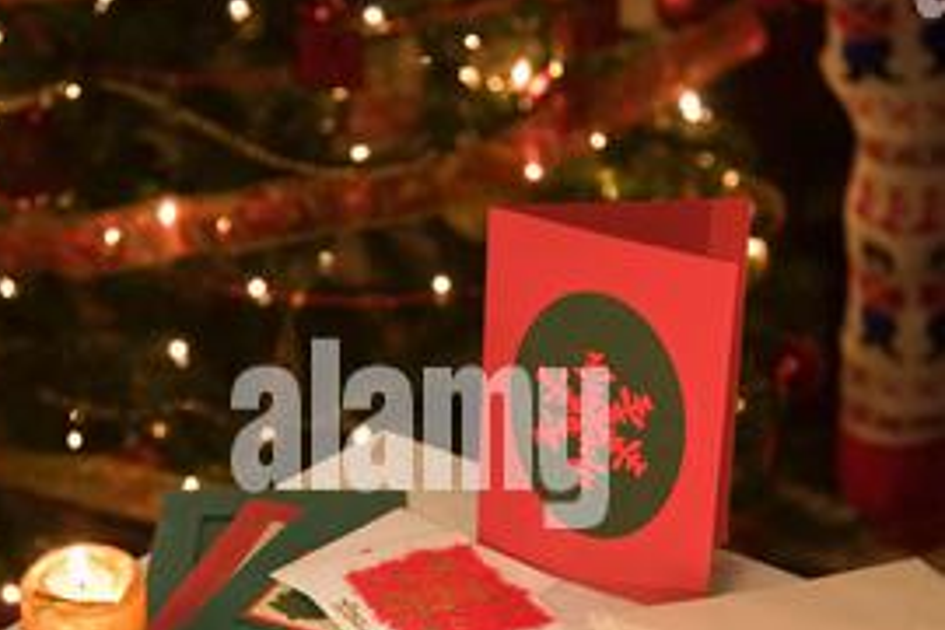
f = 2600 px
<question>The card with red flower seen at 614,390 is how far from the camera? Tell me briefly.</question>
<answer>The card with red flower seen at 614,390 is at a depth of 95.5 cm.</answer>
